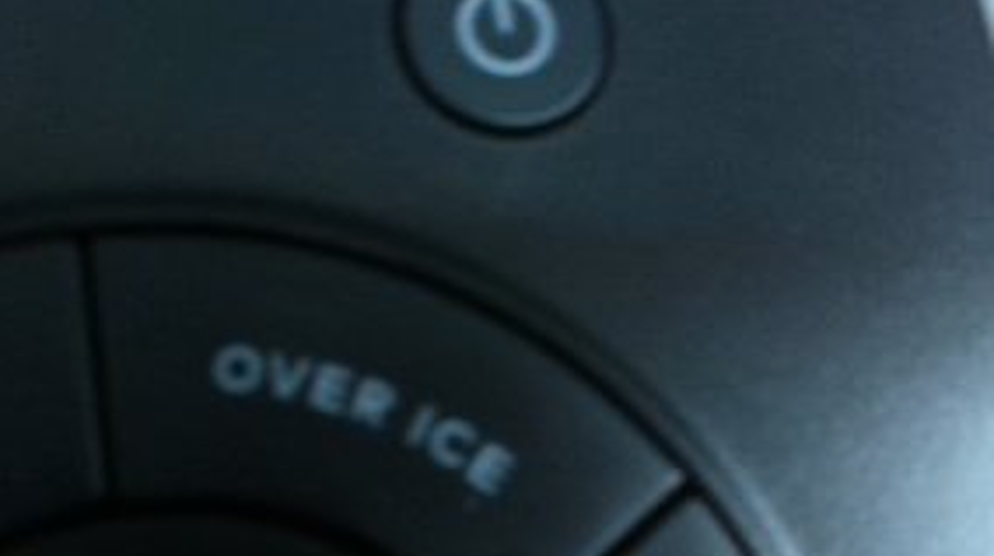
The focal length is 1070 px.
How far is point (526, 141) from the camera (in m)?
0.059
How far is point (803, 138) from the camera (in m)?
0.062
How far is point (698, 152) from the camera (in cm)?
6.1
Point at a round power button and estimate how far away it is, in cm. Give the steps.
Pixel: (502, 19)
Endpoints: (404, 33), (603, 33)
Apparent size = 603 - 404 = 199 px
Real size ~ 1.1 cm
Distance from the camera = focal length * real size / apparent size = 1070 * 1.1 / 199 = 5.9 cm
